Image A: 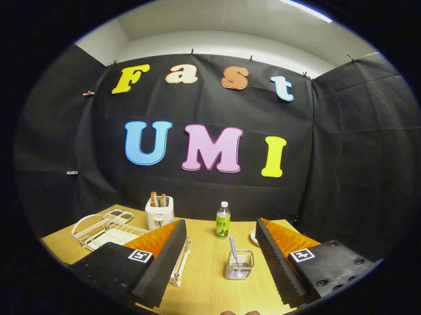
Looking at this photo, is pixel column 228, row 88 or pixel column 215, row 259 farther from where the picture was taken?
pixel column 228, row 88
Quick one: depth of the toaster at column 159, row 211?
20.4 inches
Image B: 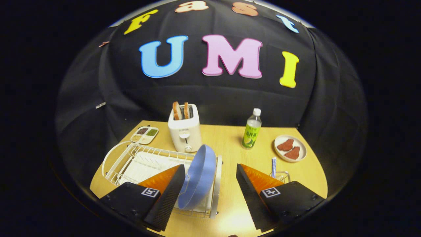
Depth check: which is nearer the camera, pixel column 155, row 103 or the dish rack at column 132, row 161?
the dish rack at column 132, row 161
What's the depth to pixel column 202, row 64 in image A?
32.3 inches
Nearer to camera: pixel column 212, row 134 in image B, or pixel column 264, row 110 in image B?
pixel column 212, row 134 in image B
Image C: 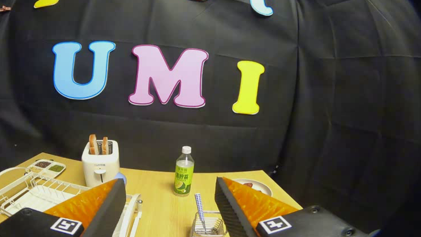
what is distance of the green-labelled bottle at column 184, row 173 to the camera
22.3 inches
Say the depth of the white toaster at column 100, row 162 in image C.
18.5 inches
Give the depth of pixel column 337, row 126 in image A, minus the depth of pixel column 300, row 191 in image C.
-9.5 inches
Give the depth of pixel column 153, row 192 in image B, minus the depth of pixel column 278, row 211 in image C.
-1.3 inches
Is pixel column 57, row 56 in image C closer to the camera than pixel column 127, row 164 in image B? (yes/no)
no
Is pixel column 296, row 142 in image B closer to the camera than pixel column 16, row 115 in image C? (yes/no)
yes
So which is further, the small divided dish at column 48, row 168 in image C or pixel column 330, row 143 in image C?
pixel column 330, row 143 in image C
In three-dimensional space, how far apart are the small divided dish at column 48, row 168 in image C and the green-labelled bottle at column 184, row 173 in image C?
22.2 inches
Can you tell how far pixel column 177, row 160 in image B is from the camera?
15.8 inches
